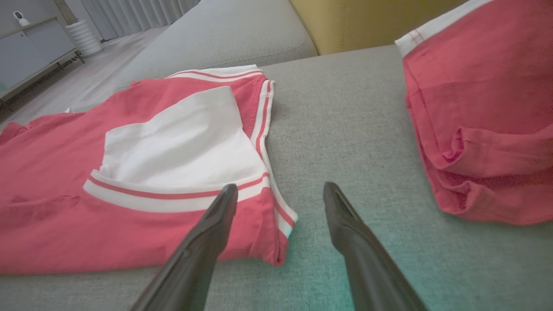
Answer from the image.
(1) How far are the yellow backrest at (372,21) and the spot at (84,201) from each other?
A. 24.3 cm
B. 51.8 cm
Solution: B. 51.8 cm
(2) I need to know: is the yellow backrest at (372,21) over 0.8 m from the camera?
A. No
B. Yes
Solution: A. No
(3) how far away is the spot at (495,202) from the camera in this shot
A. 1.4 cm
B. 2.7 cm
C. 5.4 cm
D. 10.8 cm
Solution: D. 10.8 cm
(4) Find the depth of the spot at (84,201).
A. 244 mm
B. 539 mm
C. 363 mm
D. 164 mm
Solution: D. 164 mm
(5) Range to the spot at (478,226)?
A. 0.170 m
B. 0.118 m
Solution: B. 0.118 m
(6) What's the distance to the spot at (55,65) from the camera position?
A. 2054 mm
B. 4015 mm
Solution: A. 2054 mm
